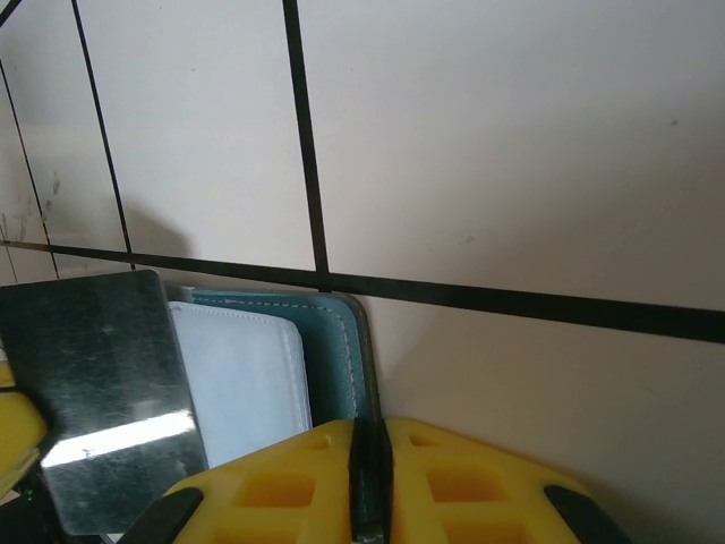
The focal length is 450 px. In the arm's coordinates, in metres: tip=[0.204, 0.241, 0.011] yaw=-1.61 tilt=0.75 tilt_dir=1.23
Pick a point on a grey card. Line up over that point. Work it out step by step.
Grey card: at (102, 387)
Spot straight below the gripper: (372, 442)
Error right in the image ~ -0.086 m
Error up in the image ~ -0.006 m, after correcting for the viewing angle (in raw pixels, the point is above the landing spot)
Image right, in the arm's axes = (cos(yaw), sin(yaw)) = (cos(-1.61), sin(-1.61)) = (-0.039, -0.999)
Image up, in the arm's axes = (-sin(yaw), cos(yaw)) = (0.999, -0.039)
Move = error right * image right + error up * image up = -0.086 * (-0.039, -0.999) + (-0.006) * (0.999, -0.039) = (-0.003, 0.086) m
Goal = tip + move = (0.204, 0.241) + (-0.003, 0.086) = (0.201, 0.327) m
Distance to move = sqrt((-0.003)**2 + 0.086**2) = 0.086 m
Lined up before the move (within 0.02 m)? 0.086 >= 0.02, so no
